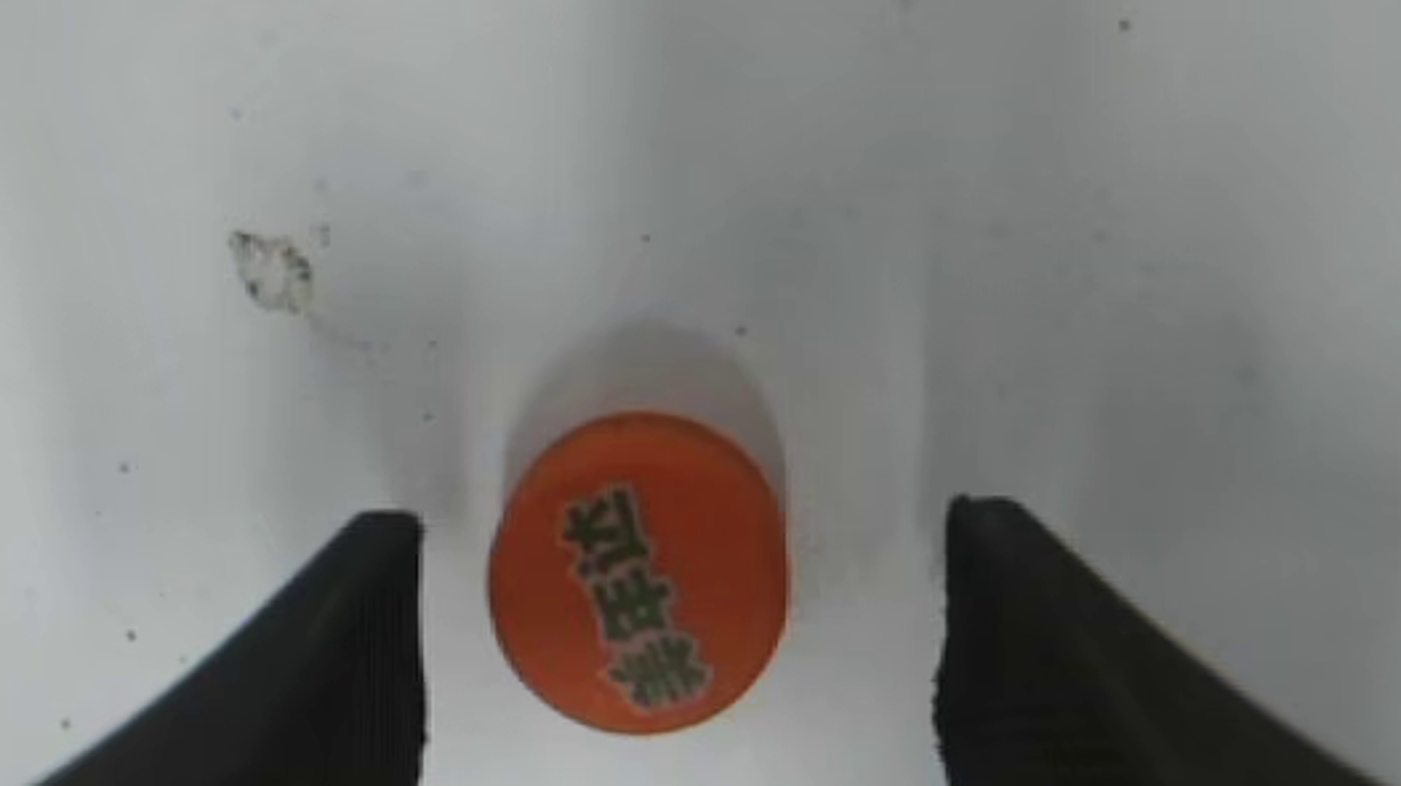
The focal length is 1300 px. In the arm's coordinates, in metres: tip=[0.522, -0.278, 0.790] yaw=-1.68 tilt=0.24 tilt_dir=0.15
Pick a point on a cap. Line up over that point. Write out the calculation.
Cap: pixel (635, 574)
Where the gripper would land: (686, 609)
Error right in the picture ≈ -0.004 m
Error up in the picture ≈ 0.006 m
Picture right, in the arm's axes = (cos(yaw), sin(yaw)) = (cos(-1.68), sin(-1.68)) = (-0.109, -0.994)
Picture up, in the arm's axes = (-sin(yaw), cos(yaw)) = (0.994, -0.109)
Move = error right × picture right + error up × picture up = -0.004 × (-0.109, -0.994) + 0.006 × (0.994, -0.109) = (0.006, 0.003) m
Target = tip + move = (0.522, -0.278) + (0.006, 0.003) = (0.528, -0.275) m
Length of the move = √(0.006² + 0.003²) = 0.007 m
Lined up before moving (within 0.02 m)? 0.007 < 0.02, so yes
